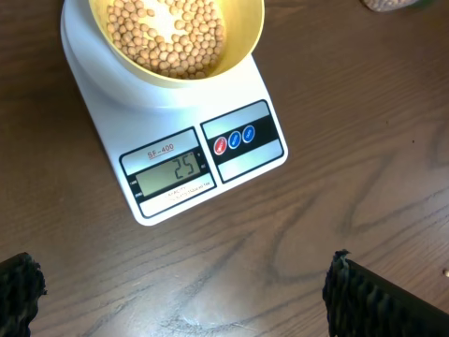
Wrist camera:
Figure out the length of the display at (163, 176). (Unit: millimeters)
52 millimeters.
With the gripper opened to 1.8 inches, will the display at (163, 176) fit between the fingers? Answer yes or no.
Yes.
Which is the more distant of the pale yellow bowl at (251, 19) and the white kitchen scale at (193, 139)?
The white kitchen scale.
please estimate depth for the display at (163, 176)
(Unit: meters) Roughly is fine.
0.25 meters.
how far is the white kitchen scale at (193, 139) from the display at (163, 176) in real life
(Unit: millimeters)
40 millimeters.
